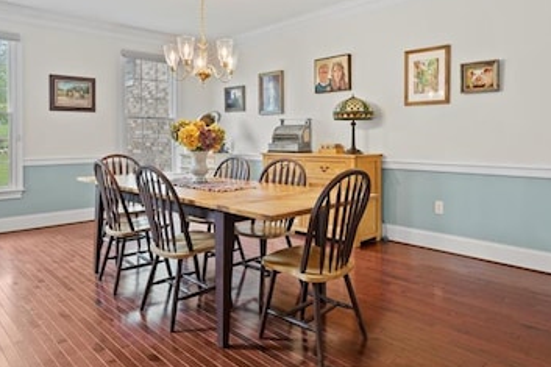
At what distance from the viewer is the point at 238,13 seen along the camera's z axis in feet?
17.0

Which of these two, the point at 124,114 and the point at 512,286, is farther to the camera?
the point at 124,114

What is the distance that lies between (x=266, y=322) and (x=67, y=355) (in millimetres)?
1080

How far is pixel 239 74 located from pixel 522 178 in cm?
405

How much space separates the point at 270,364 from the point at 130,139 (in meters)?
4.55

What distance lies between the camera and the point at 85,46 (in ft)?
18.1

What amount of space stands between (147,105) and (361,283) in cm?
421

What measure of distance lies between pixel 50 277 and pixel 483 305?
326 cm

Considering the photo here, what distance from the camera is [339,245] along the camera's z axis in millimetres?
2358

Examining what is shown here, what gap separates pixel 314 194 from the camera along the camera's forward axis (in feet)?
9.52

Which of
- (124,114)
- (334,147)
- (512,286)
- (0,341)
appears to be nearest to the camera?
(0,341)

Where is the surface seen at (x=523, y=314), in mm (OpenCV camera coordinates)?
(1585, 823, 2840)

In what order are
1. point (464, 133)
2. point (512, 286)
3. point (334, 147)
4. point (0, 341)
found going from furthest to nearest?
point (334, 147)
point (464, 133)
point (512, 286)
point (0, 341)

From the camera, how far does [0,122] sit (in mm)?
5026

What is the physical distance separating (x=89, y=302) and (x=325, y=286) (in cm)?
162

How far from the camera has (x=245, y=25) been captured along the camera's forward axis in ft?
19.0

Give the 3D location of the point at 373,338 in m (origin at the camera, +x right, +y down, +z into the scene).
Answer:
(0.56, 0.86, 2.54)

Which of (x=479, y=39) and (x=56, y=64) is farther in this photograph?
(x=56, y=64)

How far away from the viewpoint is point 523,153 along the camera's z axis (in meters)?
3.64

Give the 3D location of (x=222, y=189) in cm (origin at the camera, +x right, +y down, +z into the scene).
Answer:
(-37, 3, 309)

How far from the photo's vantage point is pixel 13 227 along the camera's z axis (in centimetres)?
517

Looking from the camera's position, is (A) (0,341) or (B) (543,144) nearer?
(A) (0,341)

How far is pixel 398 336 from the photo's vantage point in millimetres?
2558
